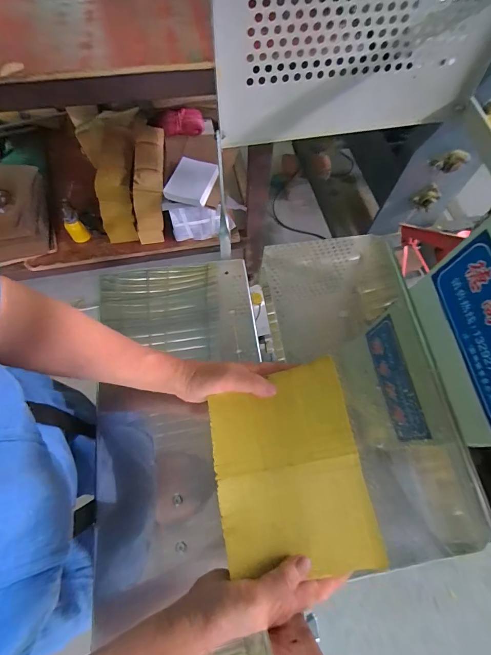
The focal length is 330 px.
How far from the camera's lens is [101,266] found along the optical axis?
106.5 cm

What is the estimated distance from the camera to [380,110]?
0.60 metres

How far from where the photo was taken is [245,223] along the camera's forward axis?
1.09 metres

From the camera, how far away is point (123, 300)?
3.694ft

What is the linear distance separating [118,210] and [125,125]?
0.30 m

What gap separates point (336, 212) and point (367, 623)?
1.81m

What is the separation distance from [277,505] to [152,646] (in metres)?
0.16

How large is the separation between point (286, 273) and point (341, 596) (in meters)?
1.04

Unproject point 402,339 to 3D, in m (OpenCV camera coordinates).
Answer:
(0.279, 0.021, 0.593)

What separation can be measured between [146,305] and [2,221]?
46.9cm

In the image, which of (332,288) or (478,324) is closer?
(478,324)

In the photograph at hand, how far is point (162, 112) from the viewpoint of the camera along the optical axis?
1022mm

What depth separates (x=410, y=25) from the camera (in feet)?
1.72

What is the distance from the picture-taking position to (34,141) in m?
1.23

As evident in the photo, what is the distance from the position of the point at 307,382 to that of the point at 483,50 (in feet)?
2.11

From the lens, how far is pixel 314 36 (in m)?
0.51

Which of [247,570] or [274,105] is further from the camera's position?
[274,105]

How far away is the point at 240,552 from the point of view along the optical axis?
33.5 cm

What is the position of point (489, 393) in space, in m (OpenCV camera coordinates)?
(0.319, 0.086, 0.434)

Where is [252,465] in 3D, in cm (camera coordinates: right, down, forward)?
(0.8, 15.1, 36.5)

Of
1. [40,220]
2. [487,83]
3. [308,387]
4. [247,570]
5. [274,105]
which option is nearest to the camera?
[247,570]

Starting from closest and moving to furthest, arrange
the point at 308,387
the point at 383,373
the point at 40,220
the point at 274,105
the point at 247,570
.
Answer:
the point at 247,570 < the point at 308,387 < the point at 274,105 < the point at 383,373 < the point at 40,220

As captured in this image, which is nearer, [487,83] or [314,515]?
[314,515]
